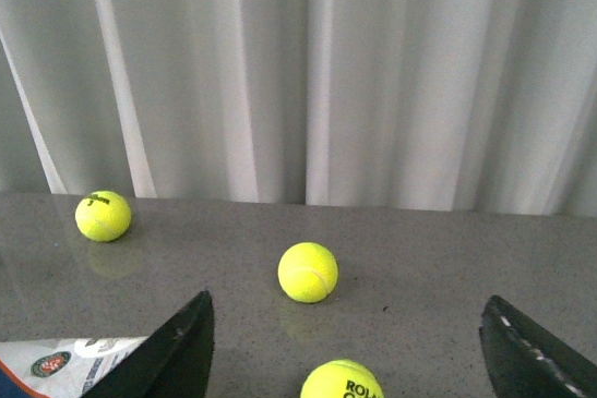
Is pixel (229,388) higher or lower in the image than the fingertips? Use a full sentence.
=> In the image, pixel (229,388) appears lower than the fingertips.
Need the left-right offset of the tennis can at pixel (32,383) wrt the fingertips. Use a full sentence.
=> To be in line with the tennis can at pixel (32,383), the fingertips should slide 22.8 cm left.
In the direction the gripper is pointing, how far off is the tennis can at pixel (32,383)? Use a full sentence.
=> In the gripper's forward direction, the gap from the tips to the tennis can at pixel (32,383) measures 15.2 cm.
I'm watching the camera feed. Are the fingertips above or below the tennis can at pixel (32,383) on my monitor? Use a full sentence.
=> The fingertips appear above the tennis can at pixel (32,383) in the 2D image.
